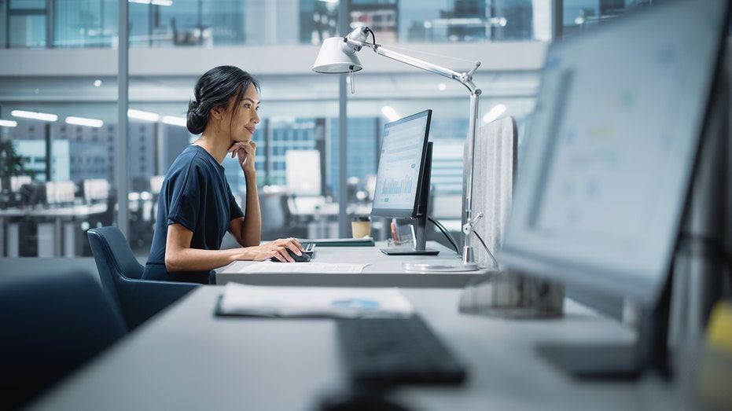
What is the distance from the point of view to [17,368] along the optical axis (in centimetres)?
79

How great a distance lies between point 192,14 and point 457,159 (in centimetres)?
224

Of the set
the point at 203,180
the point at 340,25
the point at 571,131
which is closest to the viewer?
the point at 571,131

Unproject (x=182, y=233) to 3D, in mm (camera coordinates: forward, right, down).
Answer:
(1920, -621, 96)

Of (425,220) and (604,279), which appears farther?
(425,220)

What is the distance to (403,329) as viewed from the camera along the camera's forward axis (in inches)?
31.6

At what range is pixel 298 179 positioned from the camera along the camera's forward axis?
4.12 meters

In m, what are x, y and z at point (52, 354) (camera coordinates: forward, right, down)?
(0.87, -0.48, 0.23)

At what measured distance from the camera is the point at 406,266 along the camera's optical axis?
65.2 inches

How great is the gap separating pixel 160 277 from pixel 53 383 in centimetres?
120

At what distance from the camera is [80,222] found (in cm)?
436

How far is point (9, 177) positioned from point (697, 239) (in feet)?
15.8

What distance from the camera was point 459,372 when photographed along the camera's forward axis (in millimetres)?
615

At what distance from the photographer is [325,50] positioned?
7.77ft

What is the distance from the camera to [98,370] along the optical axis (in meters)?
0.66

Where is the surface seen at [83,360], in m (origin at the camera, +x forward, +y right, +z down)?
(0.97, -0.48, 0.26)

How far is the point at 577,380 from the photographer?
0.64 metres

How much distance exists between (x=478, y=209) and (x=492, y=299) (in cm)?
96

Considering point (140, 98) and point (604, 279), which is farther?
point (140, 98)

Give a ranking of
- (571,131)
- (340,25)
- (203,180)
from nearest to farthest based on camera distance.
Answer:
(571,131)
(203,180)
(340,25)

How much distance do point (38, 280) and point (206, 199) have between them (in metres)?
1.16

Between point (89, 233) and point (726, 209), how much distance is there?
189 cm

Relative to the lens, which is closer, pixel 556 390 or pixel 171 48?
pixel 556 390
